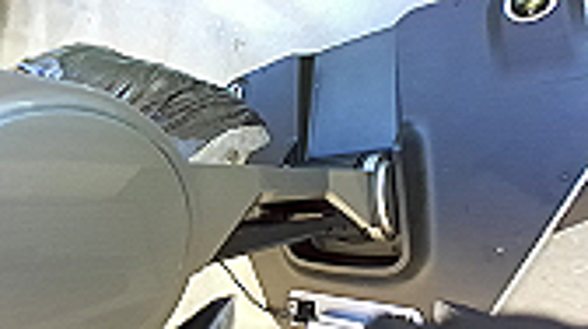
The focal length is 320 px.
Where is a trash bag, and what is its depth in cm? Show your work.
Pixel: (211, 127)
Opposite edges: (62, 49), (255, 147)
Size in the image = sqrt((255 - 62)^2 + (147 - 49)^2) = 216 px
Actual size ≈ 26.4 cm
Distance from the camera = focal length * actual size / size in the image = 320 * 26.4 / 216 = 39.1 cm
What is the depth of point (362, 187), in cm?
41.4
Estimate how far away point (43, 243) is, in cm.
12.4
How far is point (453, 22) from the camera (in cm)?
43.5
